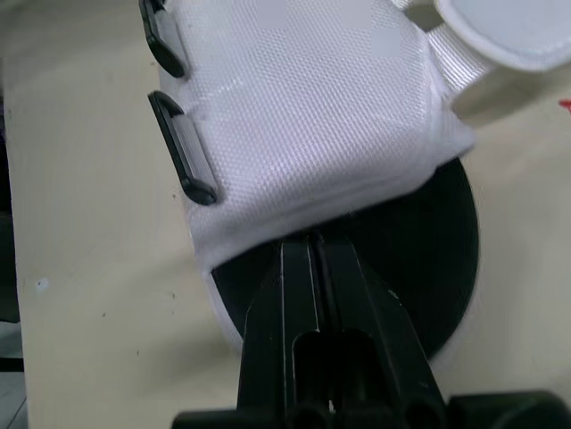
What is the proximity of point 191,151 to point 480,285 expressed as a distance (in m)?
0.099

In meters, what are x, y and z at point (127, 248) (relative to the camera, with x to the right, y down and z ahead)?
(-0.058, 0.012, 0.126)

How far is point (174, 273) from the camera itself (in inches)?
4.73

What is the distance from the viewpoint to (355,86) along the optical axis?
3.64 inches

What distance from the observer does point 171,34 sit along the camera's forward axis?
0.107 meters

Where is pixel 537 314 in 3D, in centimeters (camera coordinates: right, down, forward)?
(7.9, 3.1, 10.9)

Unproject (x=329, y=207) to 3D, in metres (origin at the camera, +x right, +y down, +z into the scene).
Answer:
(0.011, -0.002, 0.090)

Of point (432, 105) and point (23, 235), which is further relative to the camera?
point (23, 235)

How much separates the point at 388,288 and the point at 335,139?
37 mm

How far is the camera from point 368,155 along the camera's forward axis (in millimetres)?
85

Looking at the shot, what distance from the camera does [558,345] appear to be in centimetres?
10.4

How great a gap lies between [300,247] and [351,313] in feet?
0.075

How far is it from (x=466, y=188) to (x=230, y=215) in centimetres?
7.6

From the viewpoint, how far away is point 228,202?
86mm

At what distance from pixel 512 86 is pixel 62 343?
0.211 metres

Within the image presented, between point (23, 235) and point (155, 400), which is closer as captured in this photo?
point (155, 400)

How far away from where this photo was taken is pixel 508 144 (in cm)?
14.5

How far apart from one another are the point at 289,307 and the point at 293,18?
0.087 meters

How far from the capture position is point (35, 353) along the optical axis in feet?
0.353

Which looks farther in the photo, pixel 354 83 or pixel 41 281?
pixel 41 281

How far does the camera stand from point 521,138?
5.78 inches
